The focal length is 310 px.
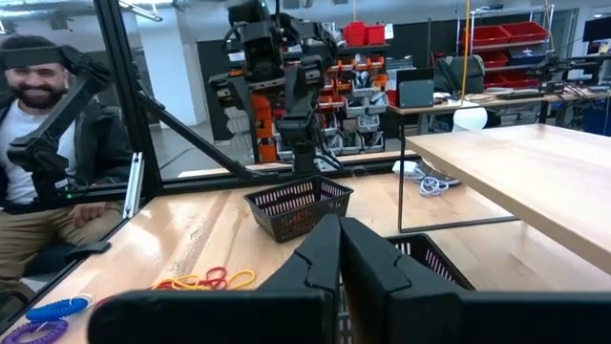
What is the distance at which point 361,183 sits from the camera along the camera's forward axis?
668 mm

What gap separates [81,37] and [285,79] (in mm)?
4304

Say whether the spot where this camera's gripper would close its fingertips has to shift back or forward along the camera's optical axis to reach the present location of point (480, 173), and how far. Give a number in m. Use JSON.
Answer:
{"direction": "forward", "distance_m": 0.155}

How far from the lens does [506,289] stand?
33.5cm

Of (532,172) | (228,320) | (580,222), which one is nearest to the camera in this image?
(228,320)

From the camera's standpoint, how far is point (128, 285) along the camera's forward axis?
40.5cm

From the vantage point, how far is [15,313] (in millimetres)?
365

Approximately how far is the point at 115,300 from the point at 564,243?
226mm

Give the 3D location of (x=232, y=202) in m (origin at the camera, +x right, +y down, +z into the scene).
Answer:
(-0.155, 0.058, 0.644)

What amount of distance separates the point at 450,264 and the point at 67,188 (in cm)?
83.1

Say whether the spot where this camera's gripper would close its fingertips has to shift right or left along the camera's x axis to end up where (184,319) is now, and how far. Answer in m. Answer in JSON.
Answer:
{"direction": "left", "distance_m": 0.025}

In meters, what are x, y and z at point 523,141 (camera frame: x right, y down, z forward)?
(0.244, -0.036, 0.344)

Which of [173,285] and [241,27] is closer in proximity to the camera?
[173,285]

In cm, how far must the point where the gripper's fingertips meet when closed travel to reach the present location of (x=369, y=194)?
51.8

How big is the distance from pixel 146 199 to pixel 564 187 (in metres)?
0.727

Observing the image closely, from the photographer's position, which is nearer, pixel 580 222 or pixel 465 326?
pixel 465 326

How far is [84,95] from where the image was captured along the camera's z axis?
67.8cm

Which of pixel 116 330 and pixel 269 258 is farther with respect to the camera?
pixel 269 258

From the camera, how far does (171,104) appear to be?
415.8 cm

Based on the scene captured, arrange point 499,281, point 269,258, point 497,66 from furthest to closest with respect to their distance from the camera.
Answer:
1. point 497,66
2. point 269,258
3. point 499,281

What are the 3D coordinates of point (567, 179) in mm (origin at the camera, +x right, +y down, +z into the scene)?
(200, 4, 234)

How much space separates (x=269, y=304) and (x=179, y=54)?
456.9cm

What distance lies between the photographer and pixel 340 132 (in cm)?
227.8

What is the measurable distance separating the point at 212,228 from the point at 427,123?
2190mm

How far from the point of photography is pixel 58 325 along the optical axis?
338 mm

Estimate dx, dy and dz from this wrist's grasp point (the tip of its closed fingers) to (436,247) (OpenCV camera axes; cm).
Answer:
(12.9, 6.0, 22.3)

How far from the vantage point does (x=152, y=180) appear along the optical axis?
0.701 meters
